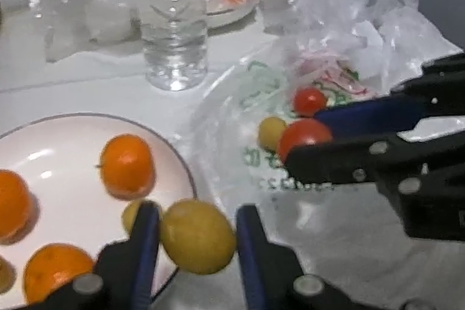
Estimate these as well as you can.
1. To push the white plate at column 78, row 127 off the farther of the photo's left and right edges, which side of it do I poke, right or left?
left
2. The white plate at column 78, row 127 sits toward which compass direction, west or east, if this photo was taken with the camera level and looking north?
west
